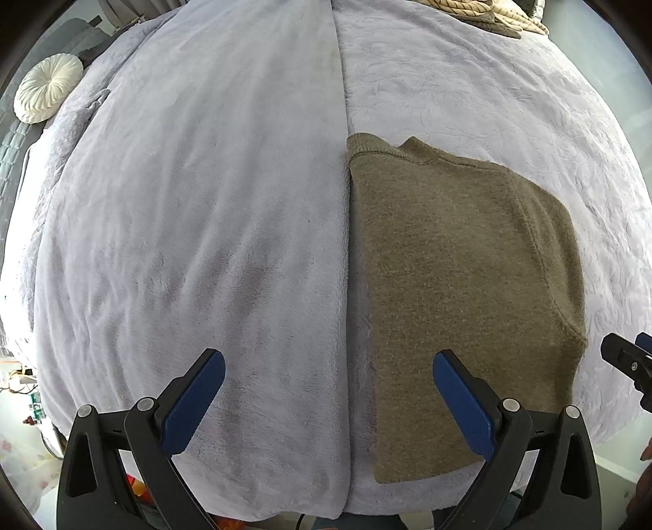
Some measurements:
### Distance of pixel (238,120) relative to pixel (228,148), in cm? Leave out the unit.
6.3

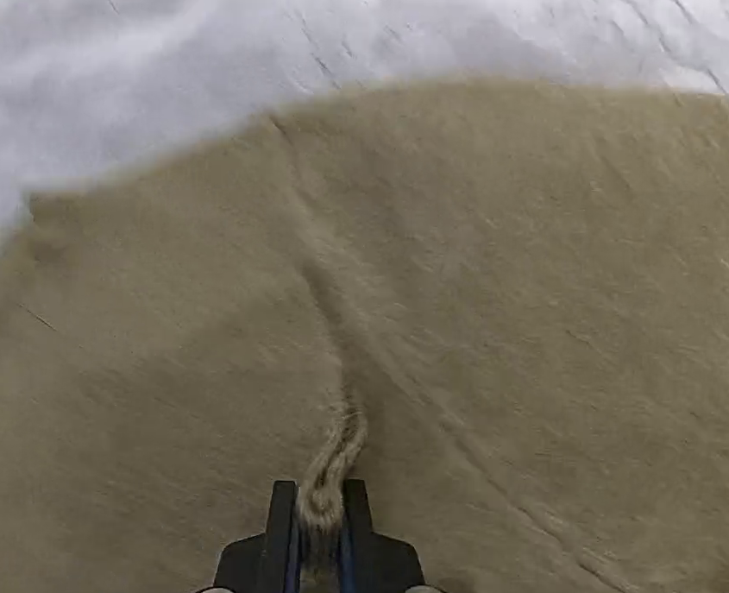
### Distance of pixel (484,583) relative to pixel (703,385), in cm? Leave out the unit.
7.4

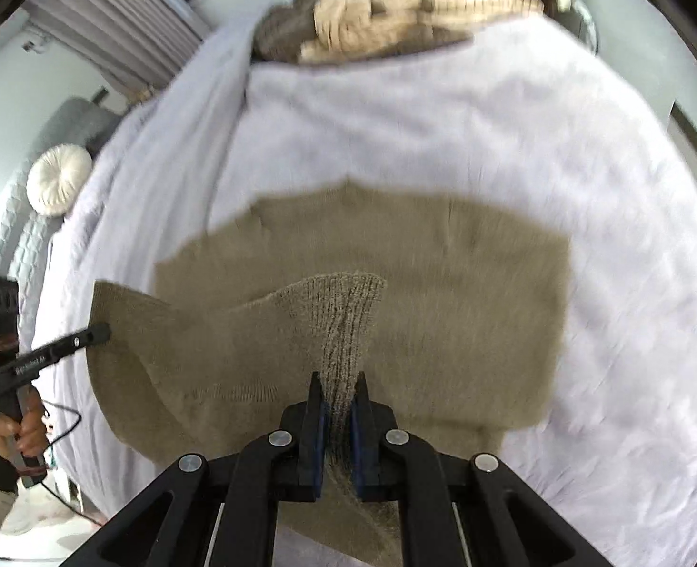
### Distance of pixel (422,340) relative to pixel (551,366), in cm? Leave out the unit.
11.1

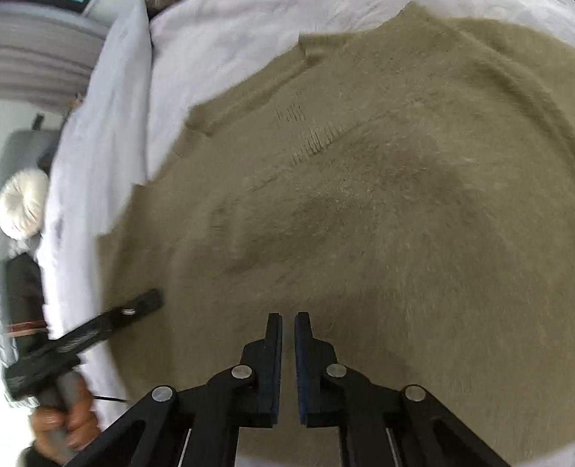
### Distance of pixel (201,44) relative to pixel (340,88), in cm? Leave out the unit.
24.0

